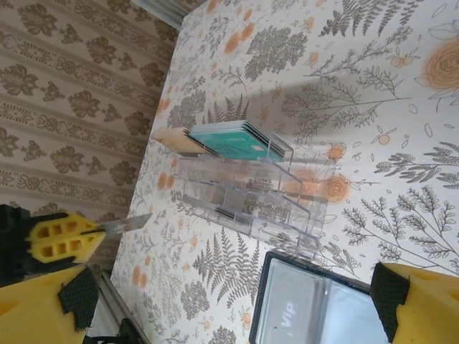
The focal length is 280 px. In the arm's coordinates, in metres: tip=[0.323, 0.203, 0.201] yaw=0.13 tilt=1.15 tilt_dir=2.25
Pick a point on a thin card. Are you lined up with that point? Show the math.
Thin card: pixel (123, 224)
Spot straight below the gripper: (427, 289)
Error right in the picture ≈ -0.240 m
Error up in the picture ≈ 0.077 m
Picture right, in the arm's axes = (cos(yaw), sin(yaw)) = (cos(0.13), sin(0.13)) = (0.992, 0.130)
Picture up, in the arm's axes = (-sin(yaw), cos(yaw)) = (-0.130, 0.992)
Move = error right × picture right + error up × picture up = -0.240 × (0.992, 0.130) + 0.077 × (-0.130, 0.992) = (-0.248, 0.045) m
Target = tip + move = (0.323, 0.203) + (-0.248, 0.045) = (0.075, 0.248) m
Length of the move = √((-0.248)² + 0.045²) = 0.252 m
Lined up (within 0.02 m)? 0.252 ≥ 0.02, so no
